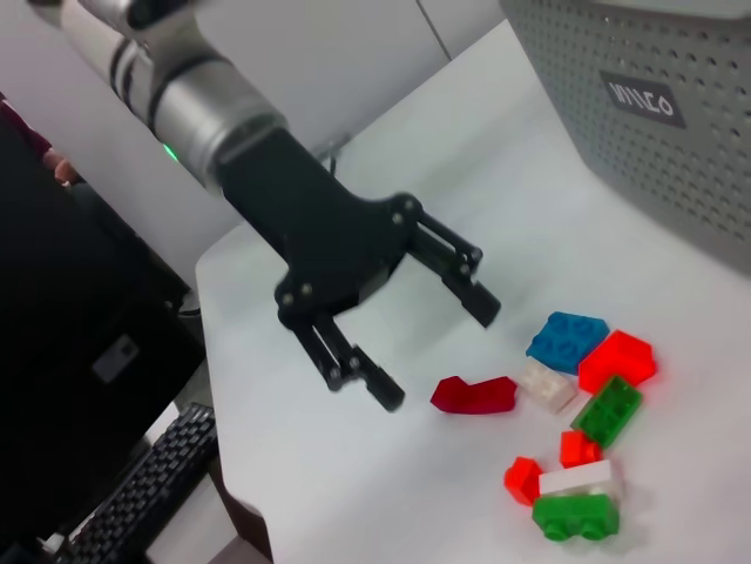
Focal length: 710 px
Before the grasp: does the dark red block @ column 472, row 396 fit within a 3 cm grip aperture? Yes.
